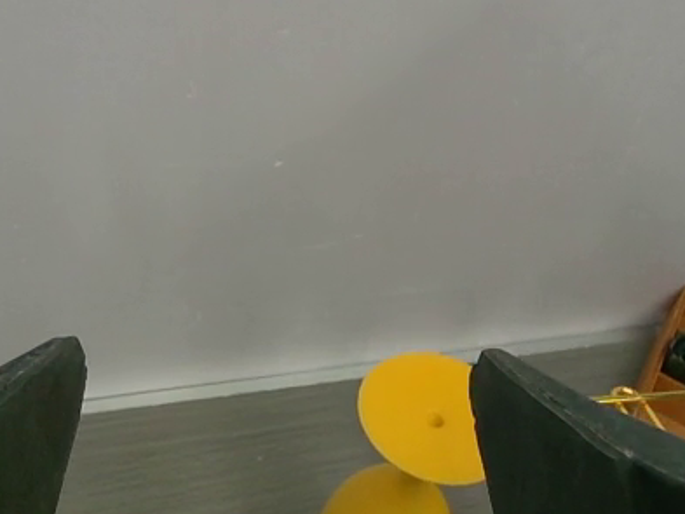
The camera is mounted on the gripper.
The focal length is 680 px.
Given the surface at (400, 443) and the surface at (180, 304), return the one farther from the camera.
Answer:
the surface at (180, 304)
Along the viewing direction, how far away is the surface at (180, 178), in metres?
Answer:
about 0.490 m
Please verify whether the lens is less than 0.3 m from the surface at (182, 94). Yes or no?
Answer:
no
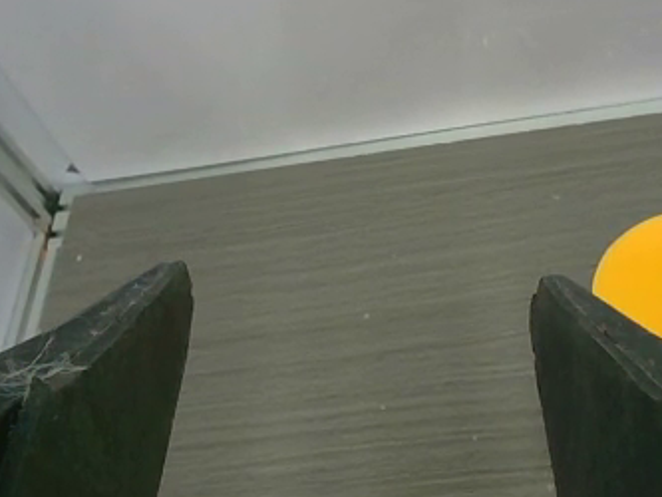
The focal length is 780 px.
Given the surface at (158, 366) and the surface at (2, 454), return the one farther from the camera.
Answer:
the surface at (158, 366)
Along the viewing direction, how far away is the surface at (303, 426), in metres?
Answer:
about 0.546 m
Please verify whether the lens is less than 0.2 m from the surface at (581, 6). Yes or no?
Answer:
no
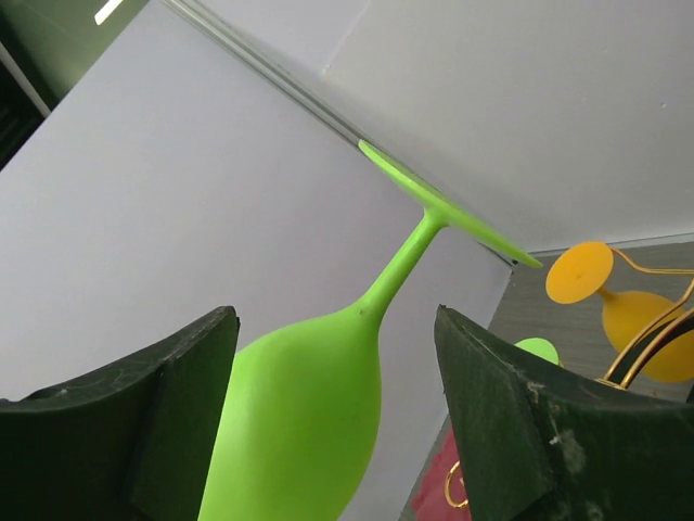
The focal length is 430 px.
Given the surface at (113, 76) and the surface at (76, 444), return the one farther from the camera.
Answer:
the surface at (113, 76)
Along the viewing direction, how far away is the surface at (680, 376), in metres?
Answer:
about 0.450 m
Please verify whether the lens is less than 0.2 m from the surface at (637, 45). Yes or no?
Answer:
no
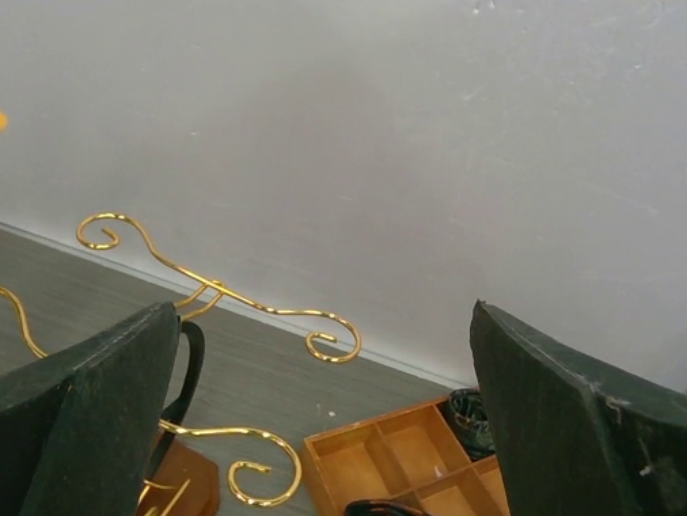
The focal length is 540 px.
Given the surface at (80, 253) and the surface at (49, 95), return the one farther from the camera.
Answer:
the surface at (80, 253)
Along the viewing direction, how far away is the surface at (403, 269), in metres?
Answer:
about 0.680 m
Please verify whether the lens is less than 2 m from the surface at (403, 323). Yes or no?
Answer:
yes
